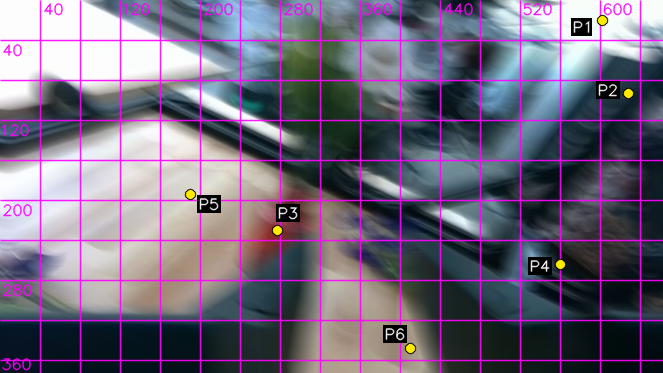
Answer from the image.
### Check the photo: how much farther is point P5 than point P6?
It's 7.3 centimetres deeper.

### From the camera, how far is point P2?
Roughly 48.4 centimetres.

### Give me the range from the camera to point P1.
Roughly 343.4 centimetres from the viewpoint.

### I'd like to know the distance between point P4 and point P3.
That's roughly 281.1 centimetres.

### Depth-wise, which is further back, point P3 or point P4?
I'd go with point P4.

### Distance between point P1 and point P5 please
About 455.6 centimetres.

